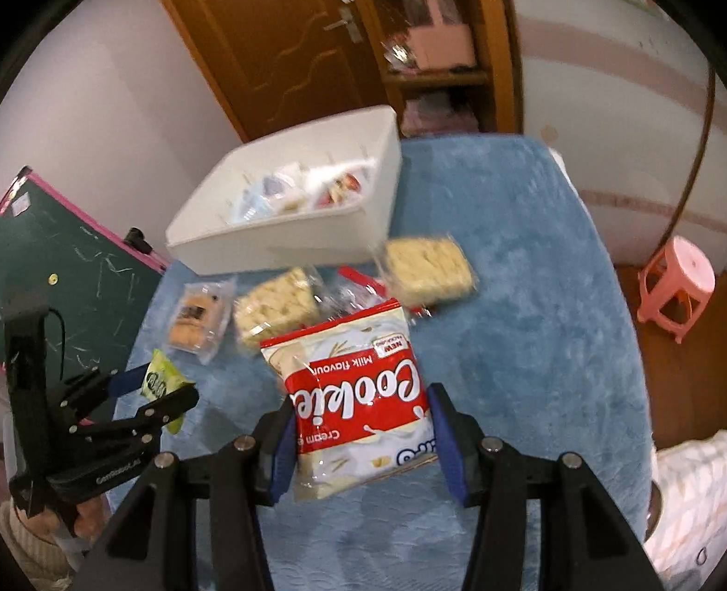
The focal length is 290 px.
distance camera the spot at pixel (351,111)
117.4 centimetres.
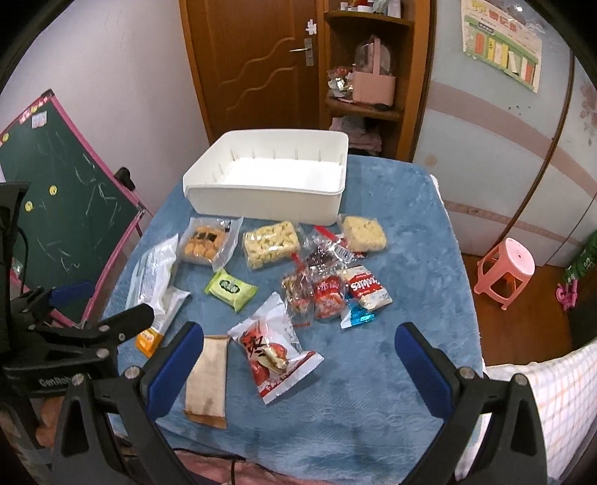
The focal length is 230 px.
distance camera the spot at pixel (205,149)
146.8 centimetres.
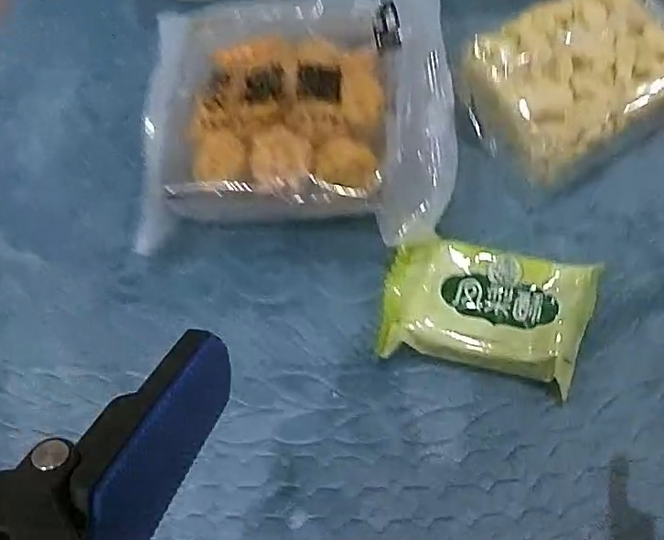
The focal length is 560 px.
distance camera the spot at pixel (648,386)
17.9 centimetres.
